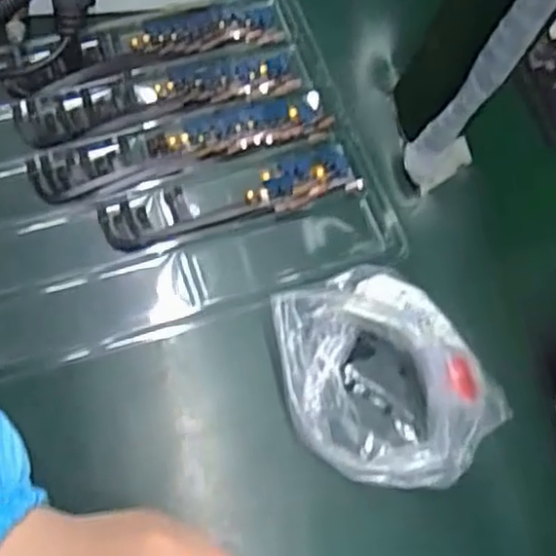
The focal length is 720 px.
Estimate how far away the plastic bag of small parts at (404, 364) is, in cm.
40.3
